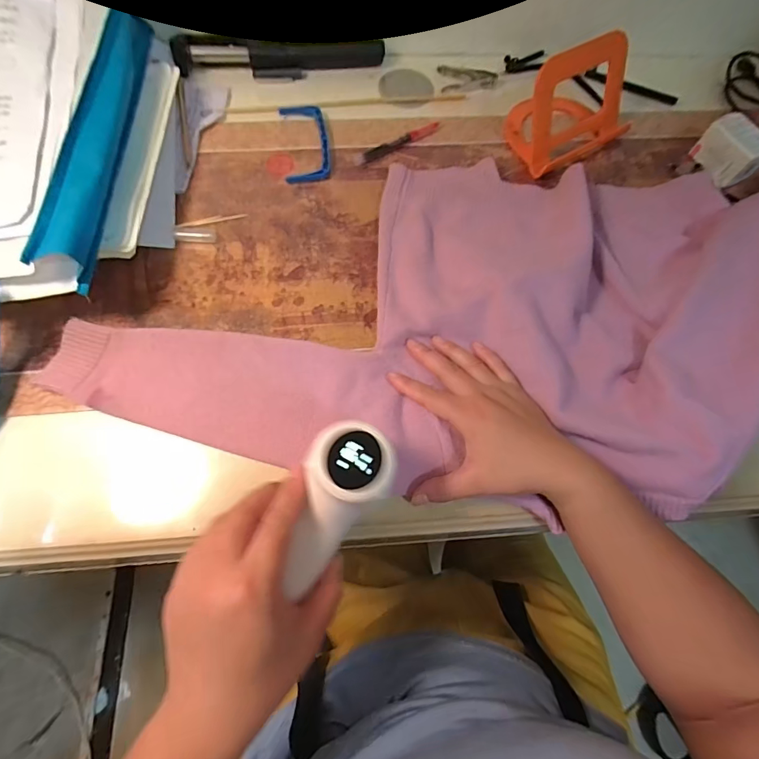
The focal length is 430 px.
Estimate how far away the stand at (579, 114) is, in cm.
46.3
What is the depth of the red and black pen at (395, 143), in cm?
48.1
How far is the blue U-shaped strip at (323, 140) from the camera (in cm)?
48.0
